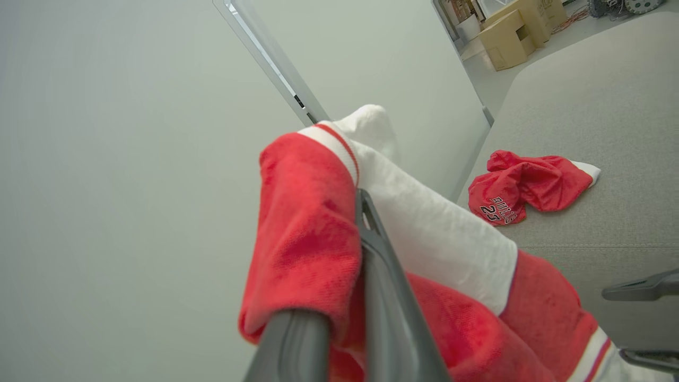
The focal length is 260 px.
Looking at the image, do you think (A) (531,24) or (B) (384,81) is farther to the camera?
(A) (531,24)

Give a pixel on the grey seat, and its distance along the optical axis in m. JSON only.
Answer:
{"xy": [610, 106], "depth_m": 0.547}

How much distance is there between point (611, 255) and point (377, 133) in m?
0.465

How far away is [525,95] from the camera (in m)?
0.859

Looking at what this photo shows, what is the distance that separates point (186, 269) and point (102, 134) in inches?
11.89

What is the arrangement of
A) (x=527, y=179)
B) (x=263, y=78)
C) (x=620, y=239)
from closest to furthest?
1. (x=620, y=239)
2. (x=527, y=179)
3. (x=263, y=78)

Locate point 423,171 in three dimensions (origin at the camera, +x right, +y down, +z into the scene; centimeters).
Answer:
(32.1, -11.8, 100.9)

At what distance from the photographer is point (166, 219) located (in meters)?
0.511

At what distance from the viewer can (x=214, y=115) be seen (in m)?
0.579

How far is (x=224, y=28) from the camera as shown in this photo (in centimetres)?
60.0

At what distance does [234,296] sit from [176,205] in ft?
0.783

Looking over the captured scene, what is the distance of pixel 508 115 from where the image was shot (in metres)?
0.840

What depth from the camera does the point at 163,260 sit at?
1.649 ft

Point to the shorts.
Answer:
[308,239]

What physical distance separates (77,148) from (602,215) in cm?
90.5

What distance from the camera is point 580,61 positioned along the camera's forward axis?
0.792 metres

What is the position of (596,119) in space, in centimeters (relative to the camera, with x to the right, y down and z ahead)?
(57.1, -18.2, 54.6)

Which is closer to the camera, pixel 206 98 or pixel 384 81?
pixel 206 98

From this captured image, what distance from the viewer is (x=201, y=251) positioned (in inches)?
21.59
